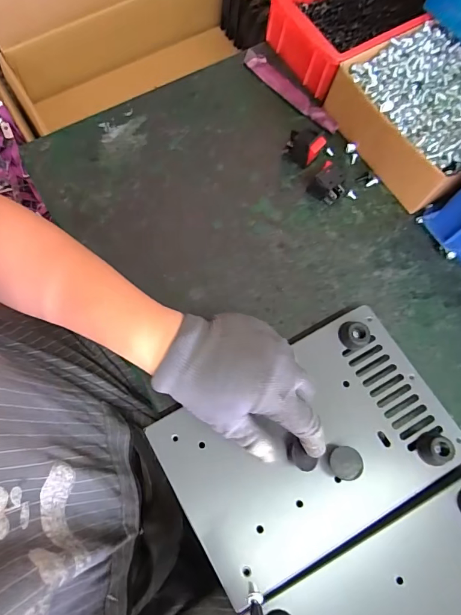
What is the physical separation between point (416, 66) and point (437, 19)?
0.059 metres

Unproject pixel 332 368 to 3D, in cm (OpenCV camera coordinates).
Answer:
(8.3, 5.6, 35.2)

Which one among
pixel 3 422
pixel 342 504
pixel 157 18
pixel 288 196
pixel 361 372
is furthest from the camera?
pixel 157 18

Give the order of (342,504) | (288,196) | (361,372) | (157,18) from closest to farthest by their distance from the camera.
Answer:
(342,504) → (361,372) → (288,196) → (157,18)

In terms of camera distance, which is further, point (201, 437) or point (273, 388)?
point (201, 437)

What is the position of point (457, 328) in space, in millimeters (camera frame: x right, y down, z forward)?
(204, 24, 398)

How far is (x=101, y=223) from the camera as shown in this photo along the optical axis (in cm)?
38.7

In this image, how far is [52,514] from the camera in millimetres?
283

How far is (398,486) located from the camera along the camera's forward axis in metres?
0.323

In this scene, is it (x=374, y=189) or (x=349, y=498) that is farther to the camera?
(x=374, y=189)

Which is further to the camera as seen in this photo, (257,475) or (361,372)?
(361,372)

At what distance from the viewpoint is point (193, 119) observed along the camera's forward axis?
17.56 inches

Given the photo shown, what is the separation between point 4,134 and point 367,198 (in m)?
0.619

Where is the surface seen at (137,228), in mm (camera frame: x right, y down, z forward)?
(-101, -77, 390)

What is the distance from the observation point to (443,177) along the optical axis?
0.390 m

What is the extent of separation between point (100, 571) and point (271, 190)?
41.8cm

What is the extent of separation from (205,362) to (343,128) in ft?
1.071

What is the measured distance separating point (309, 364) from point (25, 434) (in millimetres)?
237

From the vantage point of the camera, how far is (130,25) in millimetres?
698

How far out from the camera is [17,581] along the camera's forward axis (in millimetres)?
199

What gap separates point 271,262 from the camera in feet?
1.305

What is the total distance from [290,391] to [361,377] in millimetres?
105

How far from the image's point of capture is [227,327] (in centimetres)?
29.3
